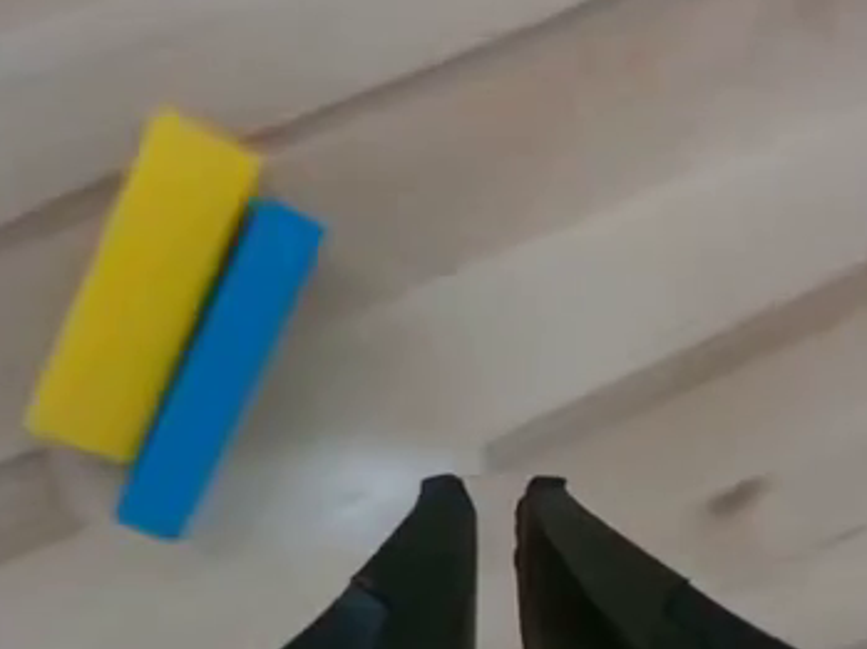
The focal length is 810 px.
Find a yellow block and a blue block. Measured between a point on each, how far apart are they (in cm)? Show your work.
Yellow block: pixel (172, 227), depth ~ 17.3 cm
Blue block: pixel (272, 257), depth ~ 17.2 cm
Offset in the image plane ~ 2.3 cm
Depth offset = 17.3 - 17.2 = 0.1 cm
Straight-line distance = sqrt(offset in the image plane**2 + depth offset**2) = sqrt(2.3**2 + 0.1**2) = 2.3 cm
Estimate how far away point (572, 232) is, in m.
0.214
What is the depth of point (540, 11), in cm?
20.5
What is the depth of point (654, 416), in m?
0.225
